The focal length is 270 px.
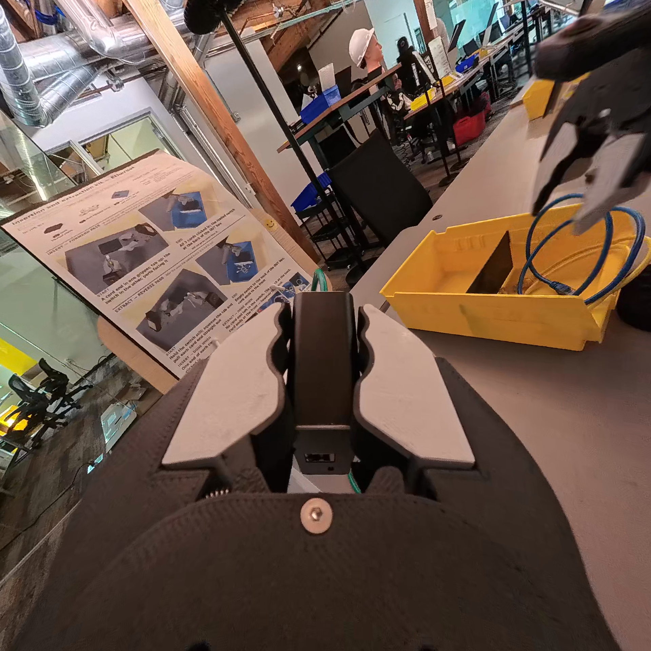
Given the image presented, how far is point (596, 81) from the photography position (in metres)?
0.250

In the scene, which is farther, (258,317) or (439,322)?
(439,322)

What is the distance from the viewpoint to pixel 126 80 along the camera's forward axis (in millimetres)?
3104

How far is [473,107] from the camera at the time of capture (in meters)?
3.951

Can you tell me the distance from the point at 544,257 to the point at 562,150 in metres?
0.237

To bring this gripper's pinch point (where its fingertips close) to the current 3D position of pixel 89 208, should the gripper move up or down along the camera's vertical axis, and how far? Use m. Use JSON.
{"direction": "up", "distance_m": 0.175}

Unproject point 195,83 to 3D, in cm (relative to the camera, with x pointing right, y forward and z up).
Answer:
(-115.6, 243.5, 216.0)

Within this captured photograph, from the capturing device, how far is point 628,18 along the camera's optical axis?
185mm

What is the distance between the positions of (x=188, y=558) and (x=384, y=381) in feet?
0.196

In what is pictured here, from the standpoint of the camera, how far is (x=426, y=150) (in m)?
4.453

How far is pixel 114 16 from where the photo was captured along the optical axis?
2573mm

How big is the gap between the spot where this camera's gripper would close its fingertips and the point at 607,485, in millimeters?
320

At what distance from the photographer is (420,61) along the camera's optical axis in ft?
8.427

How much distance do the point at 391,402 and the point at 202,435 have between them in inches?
1.97

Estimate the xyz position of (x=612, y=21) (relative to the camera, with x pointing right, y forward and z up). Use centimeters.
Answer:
(19.5, 18.6, 20.7)

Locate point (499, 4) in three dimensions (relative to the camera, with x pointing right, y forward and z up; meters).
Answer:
(2.740, 4.299, 5.051)

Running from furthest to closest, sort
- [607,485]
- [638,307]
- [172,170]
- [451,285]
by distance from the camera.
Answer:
[451,285], [172,170], [638,307], [607,485]

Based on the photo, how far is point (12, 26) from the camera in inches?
100.46

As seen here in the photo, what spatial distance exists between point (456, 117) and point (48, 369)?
7.637 metres

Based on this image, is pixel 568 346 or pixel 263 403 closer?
pixel 263 403

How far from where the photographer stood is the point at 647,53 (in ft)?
0.703

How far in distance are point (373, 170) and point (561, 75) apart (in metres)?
1.022

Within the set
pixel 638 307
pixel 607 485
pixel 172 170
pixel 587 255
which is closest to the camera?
pixel 607 485

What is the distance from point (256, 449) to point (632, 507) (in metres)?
0.348

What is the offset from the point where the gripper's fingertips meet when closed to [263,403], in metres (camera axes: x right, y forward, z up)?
(-0.017, -0.068, -0.031)

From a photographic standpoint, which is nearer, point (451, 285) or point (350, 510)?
point (350, 510)

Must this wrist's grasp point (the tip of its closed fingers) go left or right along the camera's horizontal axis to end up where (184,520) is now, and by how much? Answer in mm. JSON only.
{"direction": "left", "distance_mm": 25}
